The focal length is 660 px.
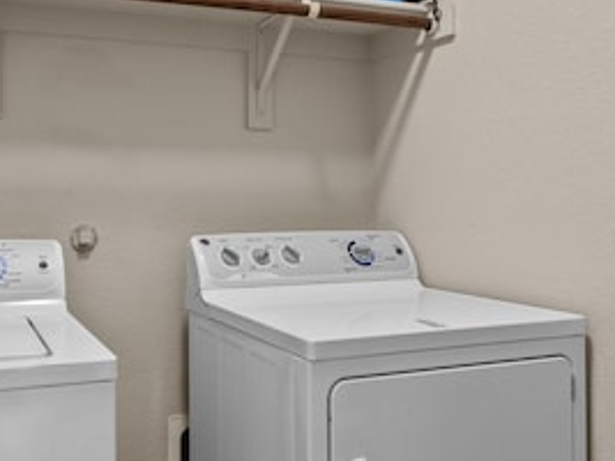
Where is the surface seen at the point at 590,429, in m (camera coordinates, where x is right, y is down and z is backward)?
(0.59, 0.43, -1.62)

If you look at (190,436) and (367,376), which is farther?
(190,436)

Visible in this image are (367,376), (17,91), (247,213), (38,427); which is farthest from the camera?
(247,213)

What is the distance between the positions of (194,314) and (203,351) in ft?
0.36

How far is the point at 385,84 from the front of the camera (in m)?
2.19

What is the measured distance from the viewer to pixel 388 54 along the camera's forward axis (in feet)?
7.13

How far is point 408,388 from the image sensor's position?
1362 millimetres

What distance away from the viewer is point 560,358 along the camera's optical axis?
1556mm

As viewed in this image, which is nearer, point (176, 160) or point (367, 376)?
point (367, 376)

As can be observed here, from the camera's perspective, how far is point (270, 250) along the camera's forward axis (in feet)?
6.11

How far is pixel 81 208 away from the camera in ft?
5.81

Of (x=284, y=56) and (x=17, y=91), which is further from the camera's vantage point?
(x=284, y=56)

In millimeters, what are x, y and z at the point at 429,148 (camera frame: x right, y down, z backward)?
(331, -241, -2019)

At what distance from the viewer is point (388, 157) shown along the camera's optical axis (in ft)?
7.19

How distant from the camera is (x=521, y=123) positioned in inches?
68.3

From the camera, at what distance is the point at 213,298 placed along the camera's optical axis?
5.58 feet

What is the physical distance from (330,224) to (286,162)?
25 cm

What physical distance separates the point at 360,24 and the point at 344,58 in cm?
23

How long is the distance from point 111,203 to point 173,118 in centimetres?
32

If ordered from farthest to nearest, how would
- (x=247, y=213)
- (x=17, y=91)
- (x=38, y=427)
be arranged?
(x=247, y=213), (x=17, y=91), (x=38, y=427)

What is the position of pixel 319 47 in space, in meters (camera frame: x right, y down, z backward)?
(0.02, -0.59, -2.14)

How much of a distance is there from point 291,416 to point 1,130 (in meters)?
1.06

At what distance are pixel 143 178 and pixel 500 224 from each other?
954 mm
